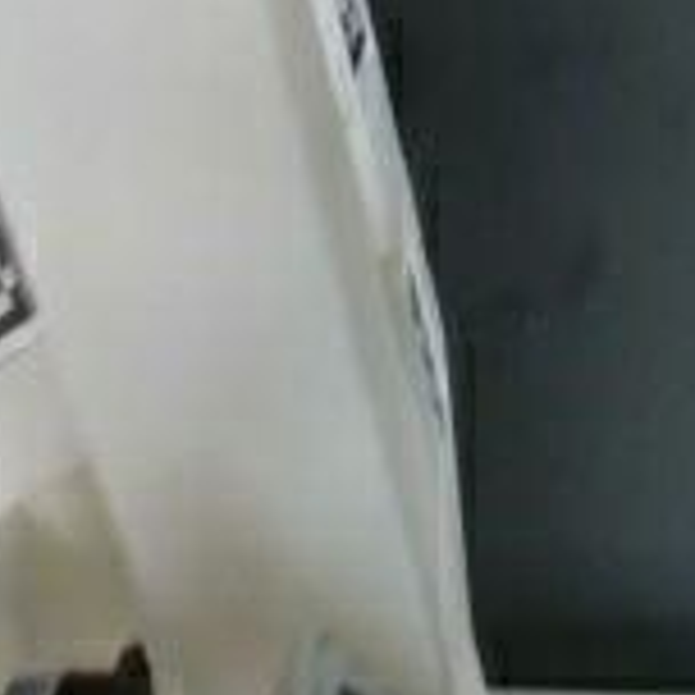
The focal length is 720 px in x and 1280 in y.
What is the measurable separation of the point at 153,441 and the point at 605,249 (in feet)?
0.430

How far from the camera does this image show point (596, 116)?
17.1 cm

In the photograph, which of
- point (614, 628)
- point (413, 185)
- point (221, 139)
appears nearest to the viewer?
point (221, 139)

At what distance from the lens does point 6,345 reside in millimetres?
152

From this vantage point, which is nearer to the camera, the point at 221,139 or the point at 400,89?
the point at 221,139

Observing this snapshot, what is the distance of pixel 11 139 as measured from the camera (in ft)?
0.250

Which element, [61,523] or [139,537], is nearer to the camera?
[139,537]

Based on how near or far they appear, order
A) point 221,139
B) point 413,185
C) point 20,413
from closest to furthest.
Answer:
point 221,139, point 20,413, point 413,185

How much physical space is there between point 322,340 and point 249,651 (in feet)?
0.081

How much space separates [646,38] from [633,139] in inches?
0.54

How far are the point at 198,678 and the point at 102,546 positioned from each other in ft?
0.269

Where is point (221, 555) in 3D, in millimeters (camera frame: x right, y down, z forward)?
(-15, 14, 86)

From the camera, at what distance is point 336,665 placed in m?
0.085

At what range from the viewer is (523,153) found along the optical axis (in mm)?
174

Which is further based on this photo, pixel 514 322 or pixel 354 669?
pixel 514 322

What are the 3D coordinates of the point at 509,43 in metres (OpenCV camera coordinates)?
(0.038, -0.040, 0.168)

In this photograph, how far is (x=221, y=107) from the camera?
0.074 m

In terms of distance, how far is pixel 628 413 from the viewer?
0.189 metres

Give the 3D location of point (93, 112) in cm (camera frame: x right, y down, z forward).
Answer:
(-2.5, -1.3, 7.5)

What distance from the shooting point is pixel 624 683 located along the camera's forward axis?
0.687ft

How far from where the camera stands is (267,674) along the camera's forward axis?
0.089m

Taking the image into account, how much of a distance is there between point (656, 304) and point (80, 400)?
0.485 feet

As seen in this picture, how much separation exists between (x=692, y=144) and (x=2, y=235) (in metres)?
0.154
